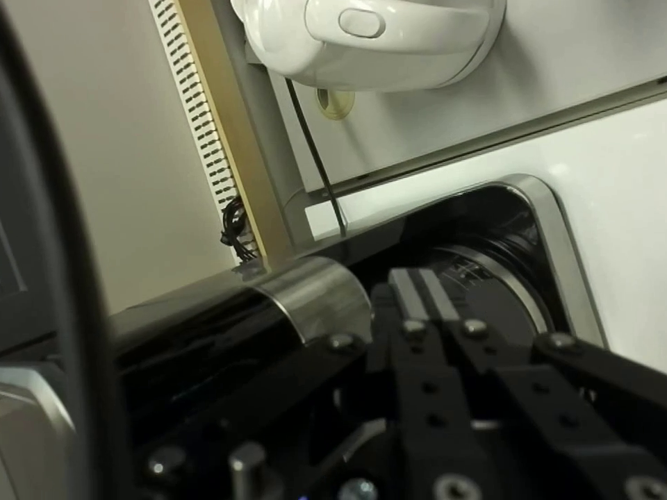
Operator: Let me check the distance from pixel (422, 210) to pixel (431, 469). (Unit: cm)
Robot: 33.0 cm
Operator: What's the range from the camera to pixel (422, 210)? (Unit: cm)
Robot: 39.6 cm
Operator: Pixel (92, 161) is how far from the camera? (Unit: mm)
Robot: 618 mm
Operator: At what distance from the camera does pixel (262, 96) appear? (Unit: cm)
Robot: 75.4 cm
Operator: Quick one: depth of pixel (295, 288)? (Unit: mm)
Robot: 226 mm
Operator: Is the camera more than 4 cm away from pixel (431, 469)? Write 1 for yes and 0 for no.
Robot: 1
